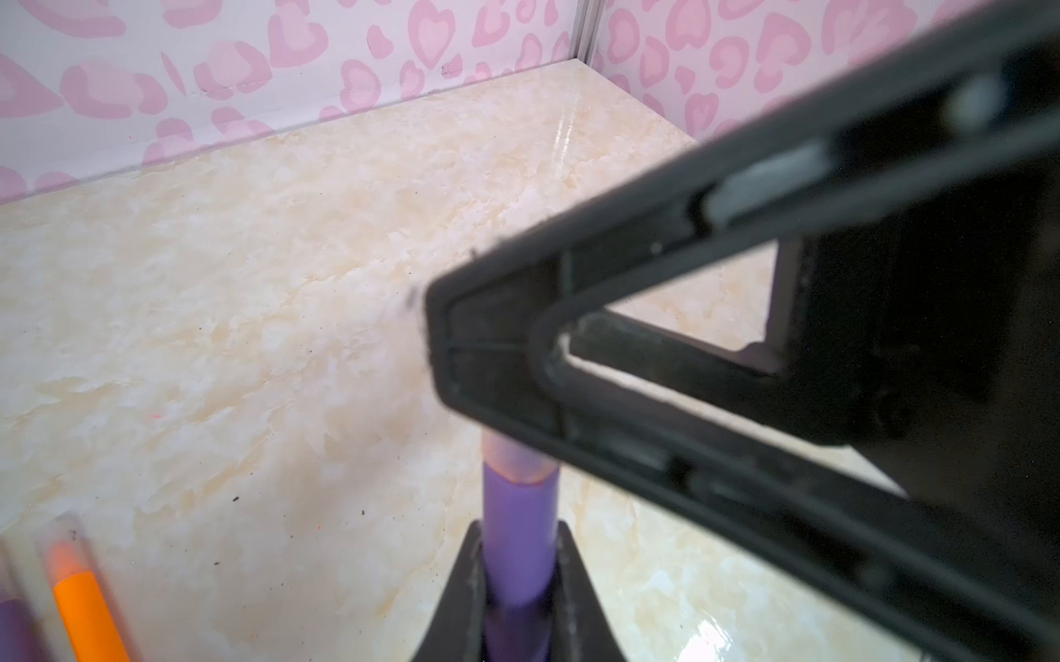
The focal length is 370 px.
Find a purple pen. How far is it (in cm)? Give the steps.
Location: (513, 516)
Opposite edges: (482, 546), (555, 546)
Apparent span = 555 - 482 = 73 px
Real span ≈ 1.3 cm
Depth = focal length × real span / apparent span = 370 × 1.3 / 73 = 6.6 cm
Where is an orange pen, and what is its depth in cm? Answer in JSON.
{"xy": [94, 635], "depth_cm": 19.0}
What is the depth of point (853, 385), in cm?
7.5
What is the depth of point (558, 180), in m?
0.46
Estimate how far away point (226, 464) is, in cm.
25.0
